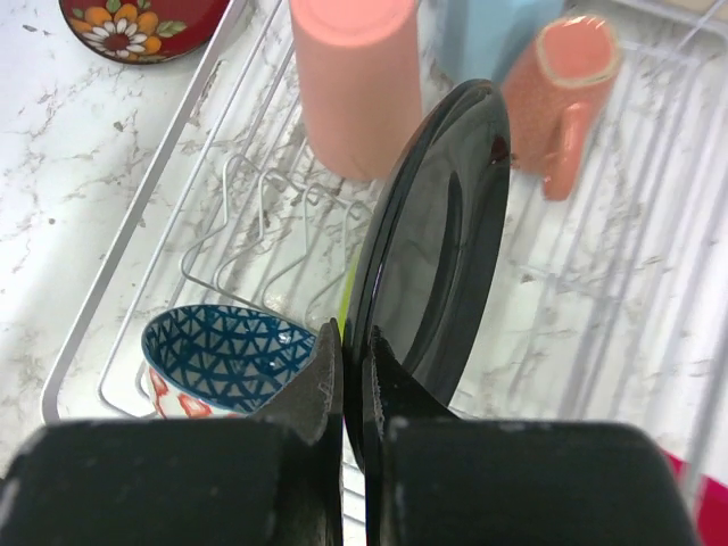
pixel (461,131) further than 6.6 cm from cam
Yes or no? yes
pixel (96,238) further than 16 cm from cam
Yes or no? yes
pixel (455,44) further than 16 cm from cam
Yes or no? yes
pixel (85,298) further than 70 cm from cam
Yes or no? no
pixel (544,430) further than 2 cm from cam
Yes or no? yes
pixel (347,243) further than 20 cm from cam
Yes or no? yes
